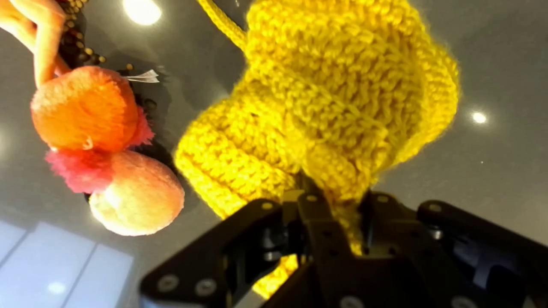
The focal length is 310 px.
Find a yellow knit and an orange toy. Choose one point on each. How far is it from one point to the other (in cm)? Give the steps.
Yellow knit: at (341, 102), depth ≈ 13.5 cm
Orange toy: at (88, 116), depth ≈ 23.8 cm
Gap in the image plane ≈ 17.0 cm
Depth gap = 23.8 − 13.5 = 10.3 cm
Straight-line distance = √(gap in the image plane² + depth gap²) = √(17.0² + 10.3²) = 19.9 cm
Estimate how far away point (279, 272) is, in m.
0.144
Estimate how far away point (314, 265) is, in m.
0.083
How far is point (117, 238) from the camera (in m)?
0.390
